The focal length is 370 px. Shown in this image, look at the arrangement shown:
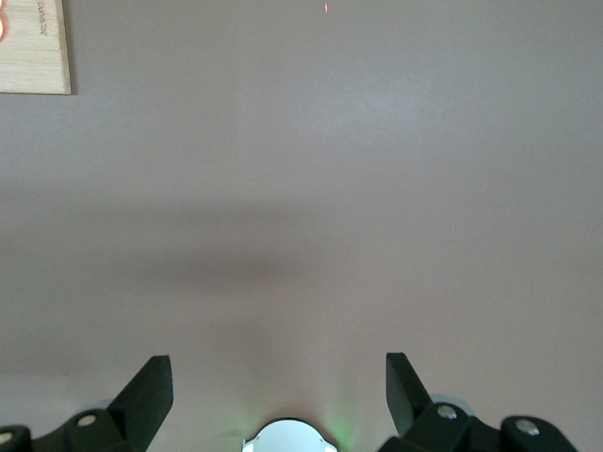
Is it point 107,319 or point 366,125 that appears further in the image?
point 107,319

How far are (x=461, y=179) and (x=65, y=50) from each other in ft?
2.205

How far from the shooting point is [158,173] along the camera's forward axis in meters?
0.619

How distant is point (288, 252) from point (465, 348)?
37.3 cm

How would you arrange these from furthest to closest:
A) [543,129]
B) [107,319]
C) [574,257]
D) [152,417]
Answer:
[107,319] → [574,257] → [543,129] → [152,417]

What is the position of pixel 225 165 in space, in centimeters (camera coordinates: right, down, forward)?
(-13.1, -10.5, 61.3)

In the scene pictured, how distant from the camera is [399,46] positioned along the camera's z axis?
56.5 centimetres

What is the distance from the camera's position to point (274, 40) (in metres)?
0.569

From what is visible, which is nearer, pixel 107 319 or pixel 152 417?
pixel 152 417

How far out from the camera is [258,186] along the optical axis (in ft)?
2.030

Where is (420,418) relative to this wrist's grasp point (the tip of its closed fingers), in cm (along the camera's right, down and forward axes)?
(4.5, -0.4, -5.9)

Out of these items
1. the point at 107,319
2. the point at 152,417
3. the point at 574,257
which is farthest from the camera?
the point at 107,319

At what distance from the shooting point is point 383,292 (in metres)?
0.652

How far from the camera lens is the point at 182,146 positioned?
0.608 meters

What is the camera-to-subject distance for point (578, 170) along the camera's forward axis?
0.596m

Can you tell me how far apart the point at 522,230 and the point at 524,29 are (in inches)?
12.50

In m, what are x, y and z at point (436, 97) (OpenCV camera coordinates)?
(0.212, -0.208, 0.579)

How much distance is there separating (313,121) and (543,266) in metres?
0.471

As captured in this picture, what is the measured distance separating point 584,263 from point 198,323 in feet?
2.283

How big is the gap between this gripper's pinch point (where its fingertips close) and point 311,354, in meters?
0.550

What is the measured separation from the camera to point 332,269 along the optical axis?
25.44 inches

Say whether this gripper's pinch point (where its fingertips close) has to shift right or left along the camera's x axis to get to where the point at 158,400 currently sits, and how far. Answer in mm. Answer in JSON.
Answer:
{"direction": "left", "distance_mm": 44}

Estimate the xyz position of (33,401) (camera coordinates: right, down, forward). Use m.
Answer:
(-0.541, 0.349, 0.724)

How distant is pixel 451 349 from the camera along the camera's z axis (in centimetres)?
67.1

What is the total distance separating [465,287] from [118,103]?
26.49 inches

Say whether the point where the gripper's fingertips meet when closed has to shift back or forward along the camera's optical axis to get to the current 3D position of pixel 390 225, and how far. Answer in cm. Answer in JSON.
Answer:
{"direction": "forward", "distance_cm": 46.2}

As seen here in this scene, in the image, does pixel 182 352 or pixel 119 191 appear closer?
pixel 119 191
